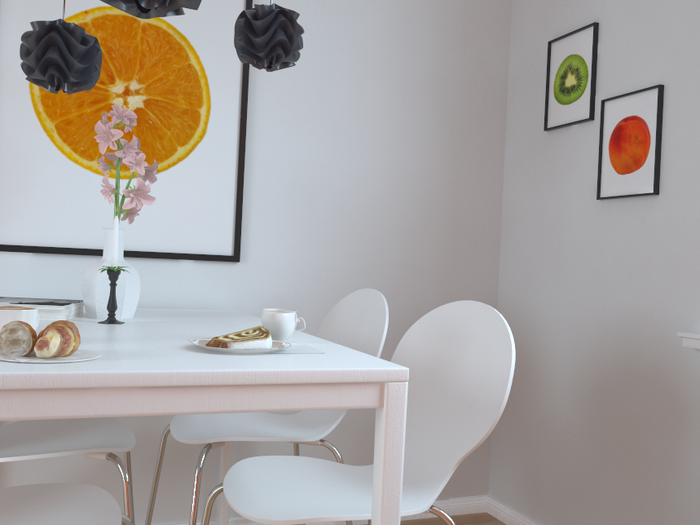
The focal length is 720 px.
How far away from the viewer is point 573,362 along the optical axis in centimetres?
243

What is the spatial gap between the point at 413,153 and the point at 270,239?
2.11 feet

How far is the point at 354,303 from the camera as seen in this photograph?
2348mm

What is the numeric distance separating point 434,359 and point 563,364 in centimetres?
85

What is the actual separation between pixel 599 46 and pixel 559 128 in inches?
11.9

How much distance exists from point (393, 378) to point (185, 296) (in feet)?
4.29

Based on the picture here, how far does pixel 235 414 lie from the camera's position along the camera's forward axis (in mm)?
2257

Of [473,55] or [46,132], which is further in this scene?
[473,55]

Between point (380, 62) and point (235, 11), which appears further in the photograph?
point (380, 62)

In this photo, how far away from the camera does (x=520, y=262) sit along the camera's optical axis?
2728 mm

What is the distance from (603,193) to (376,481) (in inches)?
56.4

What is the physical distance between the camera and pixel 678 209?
6.71 ft

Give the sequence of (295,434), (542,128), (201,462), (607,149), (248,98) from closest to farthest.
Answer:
(201,462), (295,434), (607,149), (248,98), (542,128)

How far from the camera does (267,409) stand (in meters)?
1.17

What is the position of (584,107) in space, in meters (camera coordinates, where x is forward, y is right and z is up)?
(2.42, 0.79, 0.52)

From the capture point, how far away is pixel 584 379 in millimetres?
2372

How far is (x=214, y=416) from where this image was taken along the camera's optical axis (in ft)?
7.24

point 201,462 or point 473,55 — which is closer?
point 201,462

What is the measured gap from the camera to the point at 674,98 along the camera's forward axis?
81.7 inches

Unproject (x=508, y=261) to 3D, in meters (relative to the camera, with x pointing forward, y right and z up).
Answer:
(2.80, 0.61, 0.00)

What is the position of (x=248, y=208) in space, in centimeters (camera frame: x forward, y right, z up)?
(247, -35, 19)

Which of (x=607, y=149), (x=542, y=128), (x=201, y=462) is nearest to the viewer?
(x=201, y=462)

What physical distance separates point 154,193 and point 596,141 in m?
1.45
